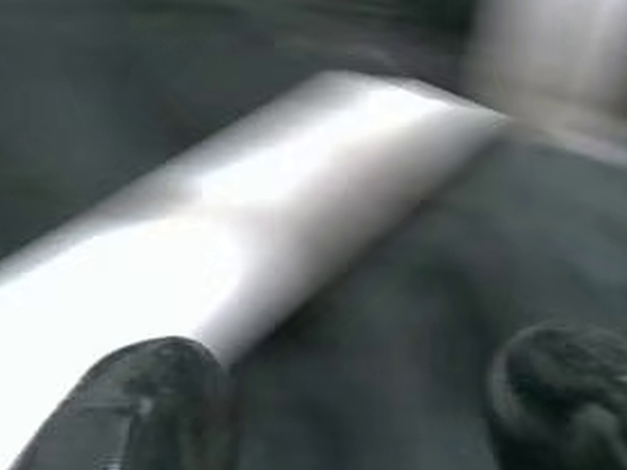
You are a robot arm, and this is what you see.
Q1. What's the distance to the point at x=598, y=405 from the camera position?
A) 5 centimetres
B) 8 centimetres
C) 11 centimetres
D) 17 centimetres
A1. B

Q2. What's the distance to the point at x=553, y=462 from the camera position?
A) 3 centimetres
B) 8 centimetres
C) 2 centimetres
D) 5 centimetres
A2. B

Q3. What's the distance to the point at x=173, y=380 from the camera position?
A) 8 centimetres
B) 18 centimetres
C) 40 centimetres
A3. A

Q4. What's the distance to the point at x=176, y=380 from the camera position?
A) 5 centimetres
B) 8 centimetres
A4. B

